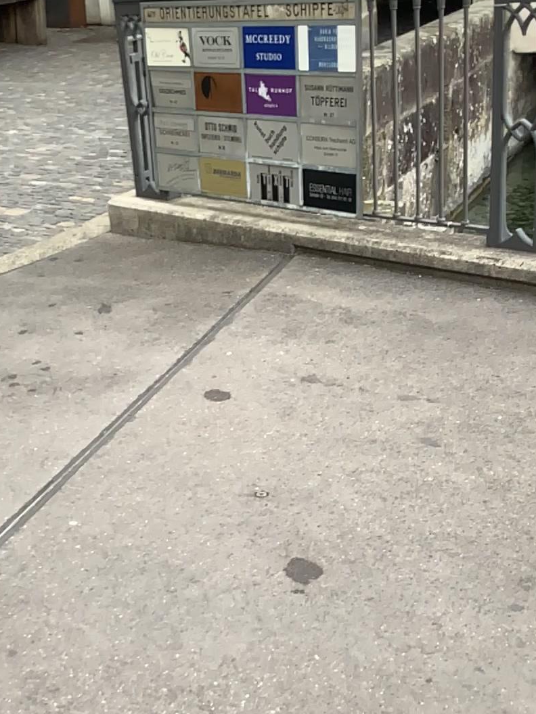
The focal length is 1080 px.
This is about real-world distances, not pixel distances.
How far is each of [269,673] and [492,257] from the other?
8.98 feet

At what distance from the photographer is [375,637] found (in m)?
2.26

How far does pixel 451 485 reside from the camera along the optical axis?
9.43ft

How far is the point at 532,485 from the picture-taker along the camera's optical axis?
2850 millimetres

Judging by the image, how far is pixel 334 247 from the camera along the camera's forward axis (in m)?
5.08

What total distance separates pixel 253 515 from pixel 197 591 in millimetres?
369

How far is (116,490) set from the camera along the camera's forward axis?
2.94m

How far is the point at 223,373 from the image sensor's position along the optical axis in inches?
147

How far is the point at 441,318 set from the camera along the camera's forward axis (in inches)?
165

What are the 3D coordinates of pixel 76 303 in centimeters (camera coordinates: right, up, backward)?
(-83, 23, -465)

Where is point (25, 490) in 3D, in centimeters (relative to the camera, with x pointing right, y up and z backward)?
(-68, -37, -297)

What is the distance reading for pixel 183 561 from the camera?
8.49ft

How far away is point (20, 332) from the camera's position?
4.33 m

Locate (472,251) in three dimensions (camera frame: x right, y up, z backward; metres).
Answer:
(0.84, 0.43, -4.59)
